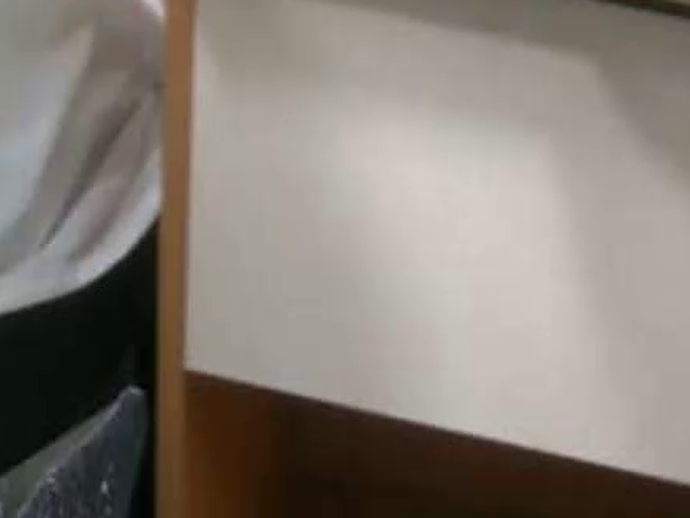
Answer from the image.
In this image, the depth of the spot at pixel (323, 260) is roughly 33.9 centimeters.
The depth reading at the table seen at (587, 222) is 31.5 centimeters.
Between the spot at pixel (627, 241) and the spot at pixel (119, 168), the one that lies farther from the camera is the spot at pixel (119, 168).
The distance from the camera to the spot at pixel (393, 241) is 33.2 centimeters.
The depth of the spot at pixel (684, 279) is 31.3 centimeters.
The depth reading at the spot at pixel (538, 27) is 29.9 centimeters.
